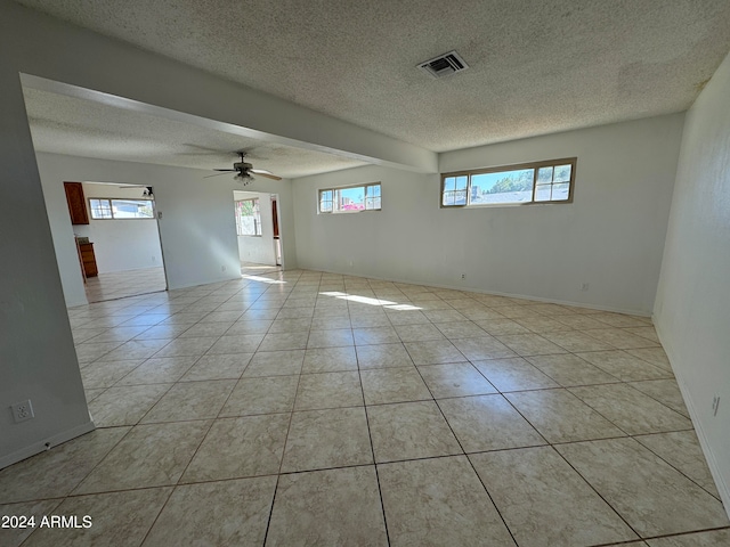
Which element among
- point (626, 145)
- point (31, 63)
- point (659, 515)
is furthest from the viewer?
point (626, 145)

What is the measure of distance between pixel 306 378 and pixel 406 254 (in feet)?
13.0

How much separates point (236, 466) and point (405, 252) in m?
4.86

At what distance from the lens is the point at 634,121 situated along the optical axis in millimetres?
3494

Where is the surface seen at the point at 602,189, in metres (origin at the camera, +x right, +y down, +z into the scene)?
(3.18, -1.12, 3.79)

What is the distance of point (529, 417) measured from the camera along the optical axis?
1894 mm

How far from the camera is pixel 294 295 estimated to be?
17.1 feet

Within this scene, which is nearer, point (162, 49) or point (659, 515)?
point (659, 515)

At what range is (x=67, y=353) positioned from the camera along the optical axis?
1.74m

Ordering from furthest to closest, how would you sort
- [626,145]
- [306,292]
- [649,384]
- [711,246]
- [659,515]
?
[306,292] > [626,145] > [649,384] > [711,246] > [659,515]

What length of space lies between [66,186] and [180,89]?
7777 mm

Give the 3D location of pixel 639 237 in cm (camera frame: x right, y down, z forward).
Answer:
(351, -46, 363)

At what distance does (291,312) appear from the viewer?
166 inches

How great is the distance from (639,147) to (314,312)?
15.4ft

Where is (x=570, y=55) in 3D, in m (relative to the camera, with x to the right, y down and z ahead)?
(1.49, -1.58, 2.06)

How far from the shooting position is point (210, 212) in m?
6.24

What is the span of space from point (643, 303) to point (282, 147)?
546cm

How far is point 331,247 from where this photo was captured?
7.17 m

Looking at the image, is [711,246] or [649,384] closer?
[711,246]

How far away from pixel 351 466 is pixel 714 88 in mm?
3890

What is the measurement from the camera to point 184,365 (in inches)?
107

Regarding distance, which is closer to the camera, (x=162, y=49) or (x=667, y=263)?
(x=162, y=49)

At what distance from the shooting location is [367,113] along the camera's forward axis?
3.13m
